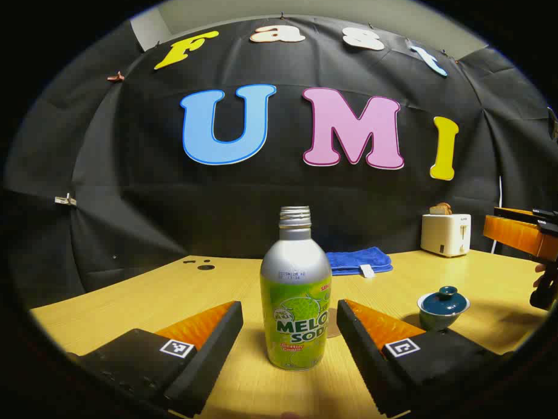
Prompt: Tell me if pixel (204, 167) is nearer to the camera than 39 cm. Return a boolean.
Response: False

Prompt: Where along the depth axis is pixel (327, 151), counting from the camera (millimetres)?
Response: 506

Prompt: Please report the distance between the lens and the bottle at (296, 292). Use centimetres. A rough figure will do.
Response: 14

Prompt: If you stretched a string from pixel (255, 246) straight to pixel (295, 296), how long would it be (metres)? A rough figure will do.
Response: 0.43

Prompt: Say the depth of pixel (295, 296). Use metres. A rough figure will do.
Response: 0.14

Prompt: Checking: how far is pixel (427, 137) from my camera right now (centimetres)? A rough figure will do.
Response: 51

